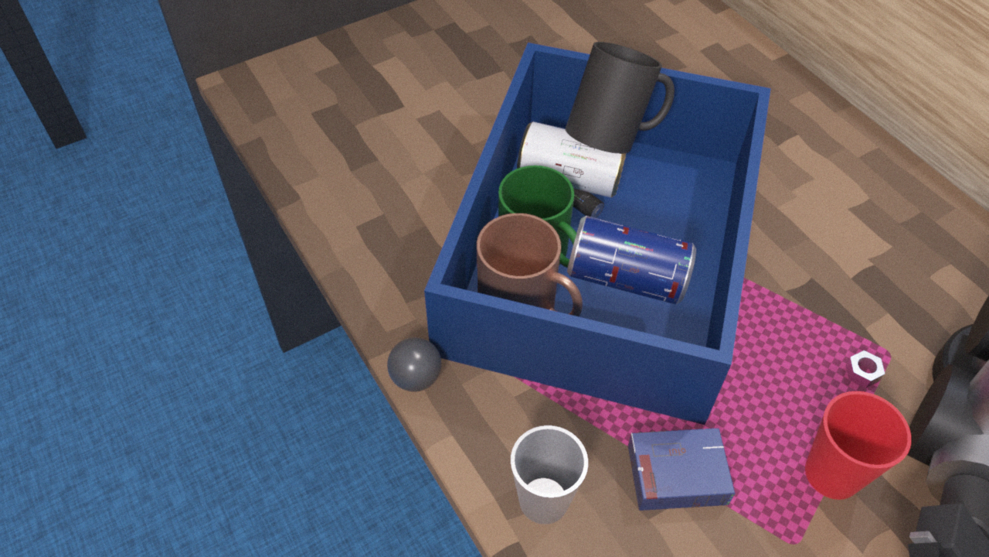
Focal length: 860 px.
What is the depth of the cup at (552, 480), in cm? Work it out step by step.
True size ≈ 8.8 cm
Edge pixels: (541, 426), (561, 517)
Size in pixels = √((561 - 541)² + (517 - 426)²) = 93 px
Depth = focal length × true size / size in pixels = 860 × 8.8 / 93 = 81.4 cm
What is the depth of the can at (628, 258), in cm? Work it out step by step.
True size ≈ 12.1 cm
Edge pixels: (573, 244), (690, 275)
Size in pixels = √((690 - 573)² + (275 - 244)²) = 121 px
Depth = focal length × true size / size in pixels = 860 × 12.1 / 121 = 86.0 cm
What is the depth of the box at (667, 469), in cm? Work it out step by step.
True size ≈ 9.3 cm
Edge pixels: (632, 472), (728, 466)
Size in pixels = √((728 - 632)² + (472 - 466)²) = 96 px
Depth = focal length × true size / size in pixels = 860 × 9.3 / 96 = 83.3 cm
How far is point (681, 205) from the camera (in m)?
1.07
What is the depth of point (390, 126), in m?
1.16
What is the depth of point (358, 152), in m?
1.13
